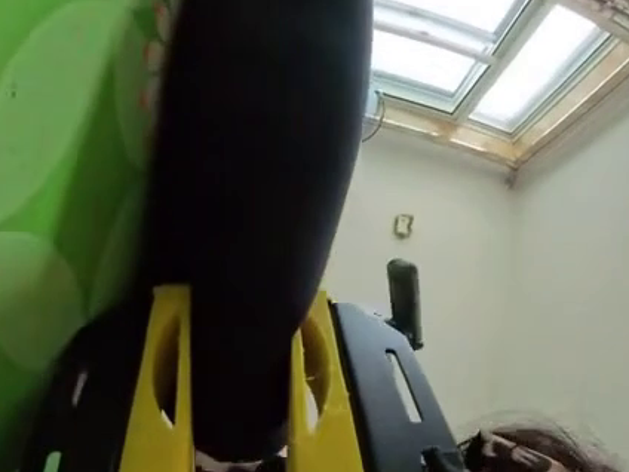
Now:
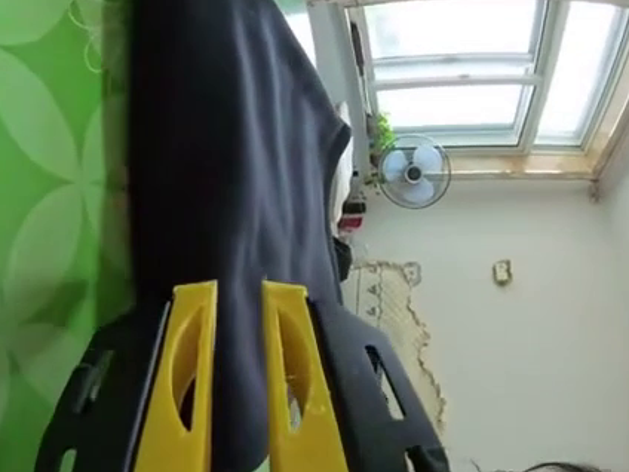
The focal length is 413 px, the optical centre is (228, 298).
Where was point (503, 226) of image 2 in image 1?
[416, 183]
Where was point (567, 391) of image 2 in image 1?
[438, 349]
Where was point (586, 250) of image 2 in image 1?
[487, 228]
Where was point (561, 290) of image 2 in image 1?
[454, 257]
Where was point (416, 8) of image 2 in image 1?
out of view
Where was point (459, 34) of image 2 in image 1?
out of view
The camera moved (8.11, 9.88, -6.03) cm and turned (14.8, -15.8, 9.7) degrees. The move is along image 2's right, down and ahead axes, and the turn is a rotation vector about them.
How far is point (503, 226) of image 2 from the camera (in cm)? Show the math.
Same point in image 1: (416, 183)
Lens distortion: too large to triangulate
Estimated depth ≈ 383.0 cm
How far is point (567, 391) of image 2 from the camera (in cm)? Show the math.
Same point in image 1: (438, 349)
Lens distortion: too large to triangulate
Estimated depth ≈ 305.1 cm
